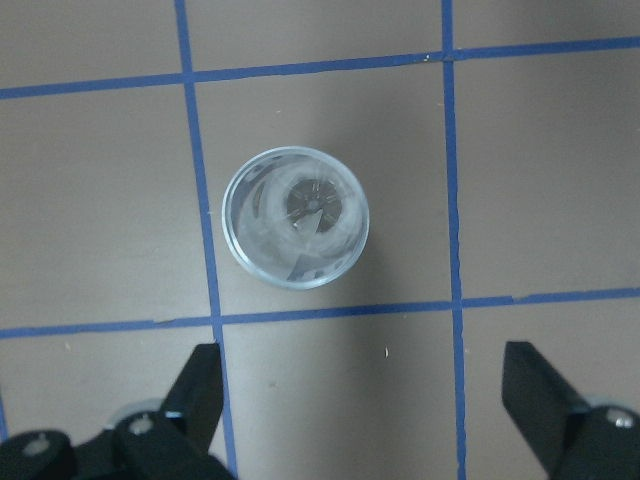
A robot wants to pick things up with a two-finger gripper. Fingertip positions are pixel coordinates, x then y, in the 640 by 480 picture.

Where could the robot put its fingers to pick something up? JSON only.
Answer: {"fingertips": [[240, 289], [282, 240]]}

